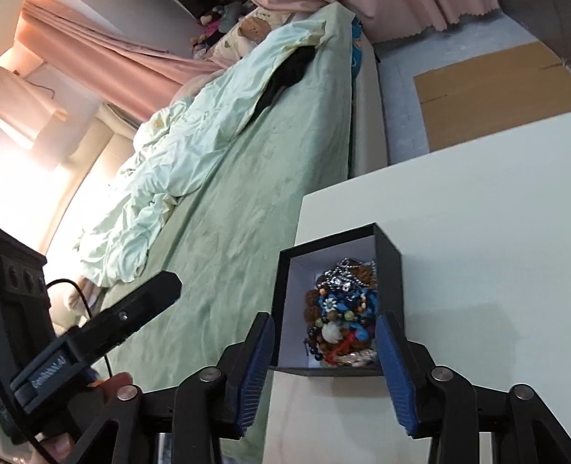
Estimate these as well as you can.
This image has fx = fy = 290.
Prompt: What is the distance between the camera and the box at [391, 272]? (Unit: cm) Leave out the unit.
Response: 22.0

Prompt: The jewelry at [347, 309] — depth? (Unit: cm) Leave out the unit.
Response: 23.1

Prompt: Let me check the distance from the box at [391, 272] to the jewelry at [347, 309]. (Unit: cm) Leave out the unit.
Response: 4.9

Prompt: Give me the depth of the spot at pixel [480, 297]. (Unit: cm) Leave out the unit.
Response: 18.2

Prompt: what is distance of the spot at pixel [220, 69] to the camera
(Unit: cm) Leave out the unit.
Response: 163.5

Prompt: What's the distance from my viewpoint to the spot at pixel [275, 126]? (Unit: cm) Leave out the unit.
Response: 62.0

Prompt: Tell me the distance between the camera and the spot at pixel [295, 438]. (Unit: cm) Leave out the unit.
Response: 22.4

